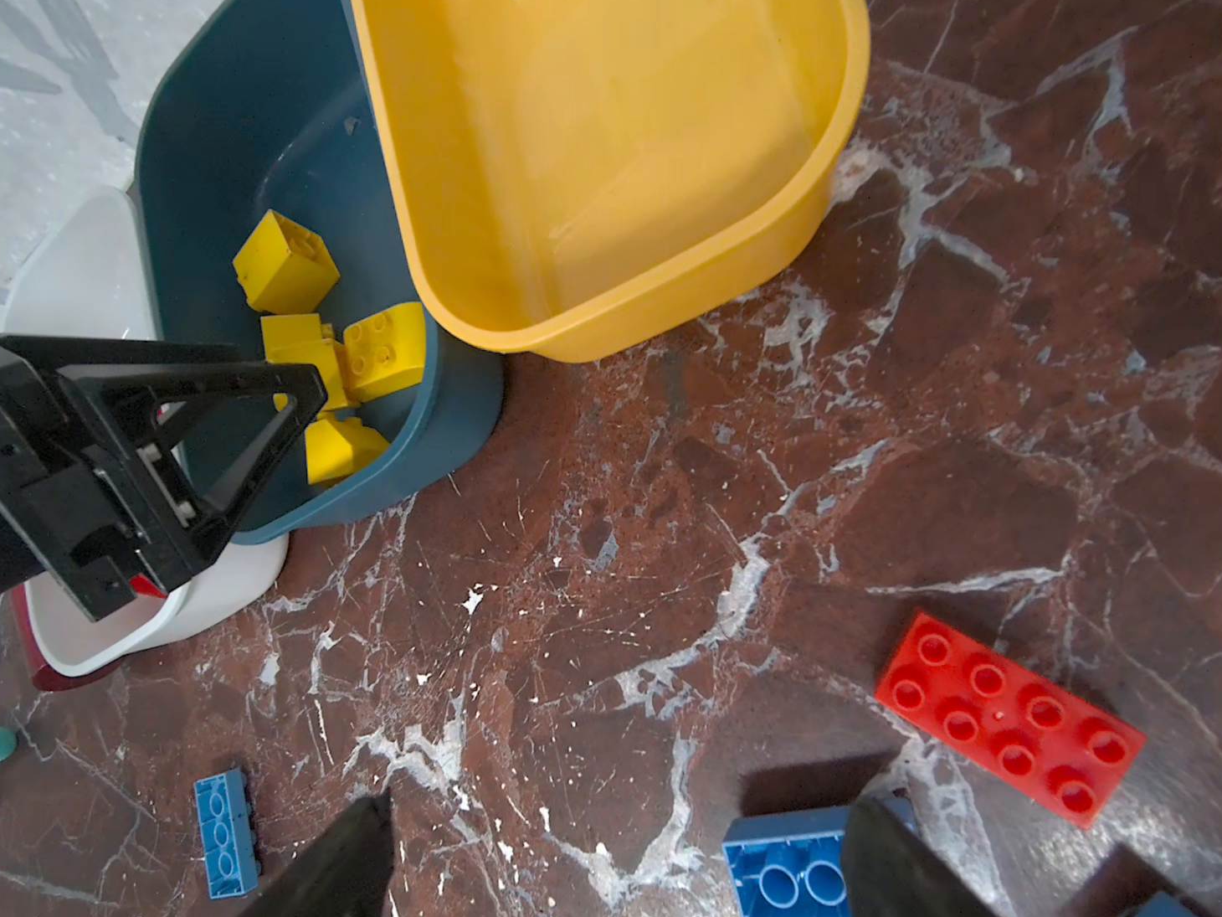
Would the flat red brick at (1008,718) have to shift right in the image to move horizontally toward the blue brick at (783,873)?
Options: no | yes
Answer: no
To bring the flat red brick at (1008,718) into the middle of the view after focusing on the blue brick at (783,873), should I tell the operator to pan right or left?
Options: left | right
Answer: right
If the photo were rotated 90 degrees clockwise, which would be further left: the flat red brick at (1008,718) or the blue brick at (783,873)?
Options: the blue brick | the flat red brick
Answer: the blue brick
